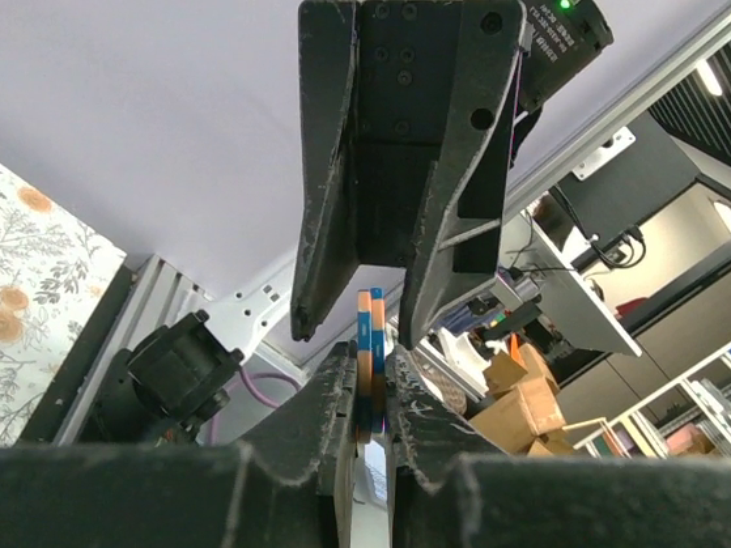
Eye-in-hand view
Looking through the camera, the point at (404, 52) is about 0.21 m away.
Comparing how far the point at (272, 107) and the point at (708, 332) are from the camera, the nearer is the point at (272, 107).
As the crow flies, the point at (272, 107) to the point at (28, 192) is 0.31 m.
The point at (281, 21) has a depth from the camera of 0.67 m.
The z-distance from the camera to the point at (102, 46) is 0.66 m.
